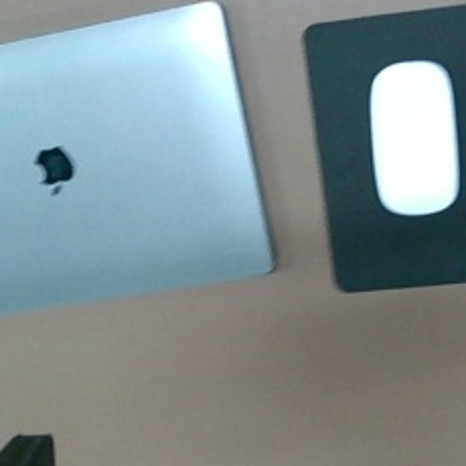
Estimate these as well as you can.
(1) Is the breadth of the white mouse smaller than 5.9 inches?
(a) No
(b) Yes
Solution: b
